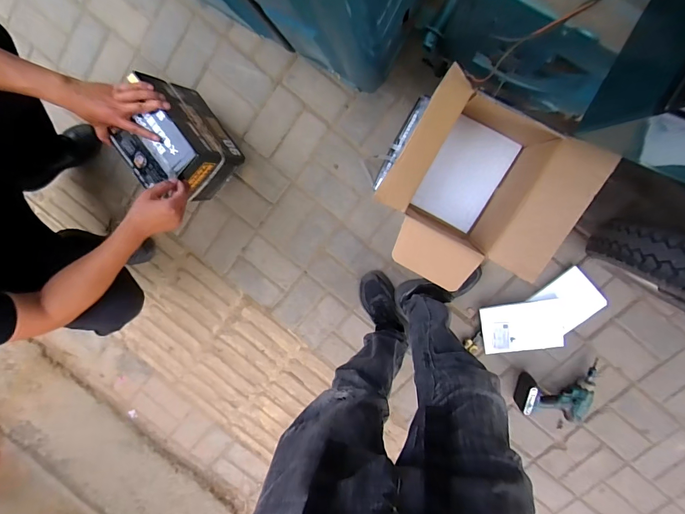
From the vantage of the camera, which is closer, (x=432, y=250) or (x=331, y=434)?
(x=331, y=434)

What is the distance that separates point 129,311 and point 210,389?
0.538 m

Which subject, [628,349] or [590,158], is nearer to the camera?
[590,158]

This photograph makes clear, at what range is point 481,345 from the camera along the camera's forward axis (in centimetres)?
104.8

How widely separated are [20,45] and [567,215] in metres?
1.509

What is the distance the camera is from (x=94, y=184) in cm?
114.5

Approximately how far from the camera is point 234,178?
1.081 m

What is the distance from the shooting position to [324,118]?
997 millimetres

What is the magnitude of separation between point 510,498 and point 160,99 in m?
0.956

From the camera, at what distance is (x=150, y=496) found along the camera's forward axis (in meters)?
1.322

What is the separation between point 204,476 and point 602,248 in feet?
4.908

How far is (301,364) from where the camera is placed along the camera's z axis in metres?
1.195

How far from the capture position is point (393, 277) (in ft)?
3.494

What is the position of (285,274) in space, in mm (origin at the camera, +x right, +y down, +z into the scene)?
(-183, 55, 1124)

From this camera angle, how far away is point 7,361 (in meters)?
1.288

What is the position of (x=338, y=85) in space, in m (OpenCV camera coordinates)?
(-0.011, -0.487, 0.990)

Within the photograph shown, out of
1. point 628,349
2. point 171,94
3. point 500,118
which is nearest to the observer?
point 500,118

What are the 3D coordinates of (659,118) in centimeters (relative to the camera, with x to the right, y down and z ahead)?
(65.3, -28.6, 71.9)

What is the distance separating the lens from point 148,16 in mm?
1007

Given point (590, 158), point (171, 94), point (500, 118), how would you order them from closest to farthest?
point (590, 158) → point (500, 118) → point (171, 94)

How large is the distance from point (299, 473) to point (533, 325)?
2.616ft

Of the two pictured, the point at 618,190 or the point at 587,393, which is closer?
the point at 618,190

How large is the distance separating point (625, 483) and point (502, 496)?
991 mm
